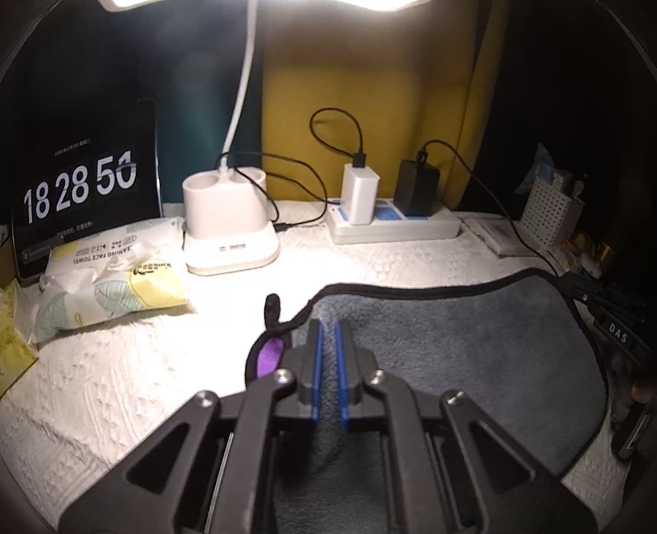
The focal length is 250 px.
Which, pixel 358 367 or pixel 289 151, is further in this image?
pixel 289 151

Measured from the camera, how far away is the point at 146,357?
5.68 inches

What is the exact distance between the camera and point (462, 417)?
0.181 feet

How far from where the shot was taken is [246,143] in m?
0.279

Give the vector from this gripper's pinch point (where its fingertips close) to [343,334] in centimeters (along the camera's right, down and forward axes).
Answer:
(0.7, -0.5, -2.5)

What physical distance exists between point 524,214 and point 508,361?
416 mm

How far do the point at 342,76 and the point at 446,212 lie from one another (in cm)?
23.5

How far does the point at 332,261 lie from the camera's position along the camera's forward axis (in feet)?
0.854

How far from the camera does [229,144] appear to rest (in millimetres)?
225

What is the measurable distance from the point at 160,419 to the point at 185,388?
0.099 ft

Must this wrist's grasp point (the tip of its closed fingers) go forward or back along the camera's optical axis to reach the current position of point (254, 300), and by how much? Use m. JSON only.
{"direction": "forward", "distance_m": 0.076}

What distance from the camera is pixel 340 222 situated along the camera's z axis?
0.281 meters

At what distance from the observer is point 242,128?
264mm

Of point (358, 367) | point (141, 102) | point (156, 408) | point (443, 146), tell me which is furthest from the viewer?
point (443, 146)

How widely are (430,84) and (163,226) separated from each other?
0.352 metres

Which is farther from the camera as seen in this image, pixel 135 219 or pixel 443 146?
pixel 443 146

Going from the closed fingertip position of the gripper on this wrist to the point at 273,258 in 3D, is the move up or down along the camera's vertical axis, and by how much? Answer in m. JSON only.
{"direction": "up", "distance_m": 0.041}

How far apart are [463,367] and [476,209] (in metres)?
0.403

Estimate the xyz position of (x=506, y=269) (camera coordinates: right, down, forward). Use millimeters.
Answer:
(246, 5, 284)

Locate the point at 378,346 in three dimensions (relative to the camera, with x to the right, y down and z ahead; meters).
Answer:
(0.028, 0.043, 0.129)

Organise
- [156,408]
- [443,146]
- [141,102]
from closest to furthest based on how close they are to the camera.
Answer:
1. [156,408]
2. [141,102]
3. [443,146]

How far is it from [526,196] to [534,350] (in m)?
0.404

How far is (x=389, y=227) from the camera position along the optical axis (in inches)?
11.52

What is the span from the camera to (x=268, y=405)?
6.3 cm

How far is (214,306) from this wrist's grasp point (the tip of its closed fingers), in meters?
0.114

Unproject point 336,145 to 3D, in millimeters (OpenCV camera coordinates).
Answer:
(12, -154, 297)

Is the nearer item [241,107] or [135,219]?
[241,107]
